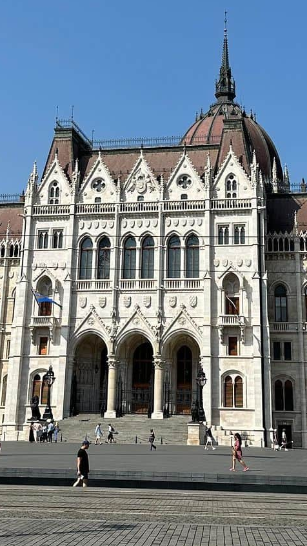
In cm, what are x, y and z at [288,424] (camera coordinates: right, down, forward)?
(1006, 1112, 6174)

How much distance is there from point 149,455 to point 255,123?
1731 inches

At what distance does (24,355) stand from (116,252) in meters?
10.7

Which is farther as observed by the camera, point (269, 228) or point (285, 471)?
point (269, 228)

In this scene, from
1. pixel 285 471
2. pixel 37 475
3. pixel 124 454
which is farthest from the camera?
pixel 124 454

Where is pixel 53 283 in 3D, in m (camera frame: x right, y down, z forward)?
(-7.96, 0.72, 63.93)

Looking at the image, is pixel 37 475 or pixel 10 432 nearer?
pixel 37 475

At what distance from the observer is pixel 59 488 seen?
79.6 ft

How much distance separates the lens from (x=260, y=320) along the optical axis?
59.6m

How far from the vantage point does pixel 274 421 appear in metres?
61.9

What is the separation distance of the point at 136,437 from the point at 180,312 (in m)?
9.91

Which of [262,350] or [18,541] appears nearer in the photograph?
[18,541]

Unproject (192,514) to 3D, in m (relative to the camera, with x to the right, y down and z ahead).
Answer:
(0.87, 5.32, 18.86)

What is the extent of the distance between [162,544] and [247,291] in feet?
152

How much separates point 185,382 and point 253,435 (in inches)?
317

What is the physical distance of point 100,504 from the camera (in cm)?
2035

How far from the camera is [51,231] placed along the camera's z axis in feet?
213

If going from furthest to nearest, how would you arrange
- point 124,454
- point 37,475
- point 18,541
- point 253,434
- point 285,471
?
point 253,434 → point 124,454 → point 285,471 → point 37,475 → point 18,541

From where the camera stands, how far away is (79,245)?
63.9m

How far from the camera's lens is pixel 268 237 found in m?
64.3

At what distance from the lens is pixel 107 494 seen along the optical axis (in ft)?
74.2

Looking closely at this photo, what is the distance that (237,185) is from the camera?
61.9 m

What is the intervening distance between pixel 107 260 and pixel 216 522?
46.6m
